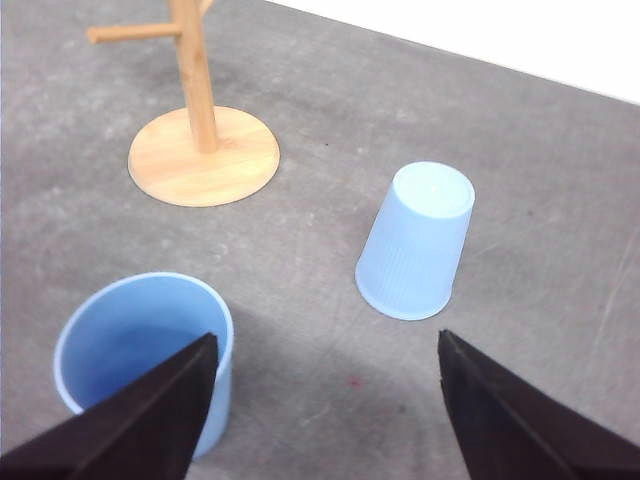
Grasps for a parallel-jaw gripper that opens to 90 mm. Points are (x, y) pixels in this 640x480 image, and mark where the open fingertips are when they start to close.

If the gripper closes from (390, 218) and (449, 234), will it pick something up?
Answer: No

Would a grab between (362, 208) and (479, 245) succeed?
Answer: Yes

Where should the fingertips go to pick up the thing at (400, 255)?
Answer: [[364, 208], [477, 244]]

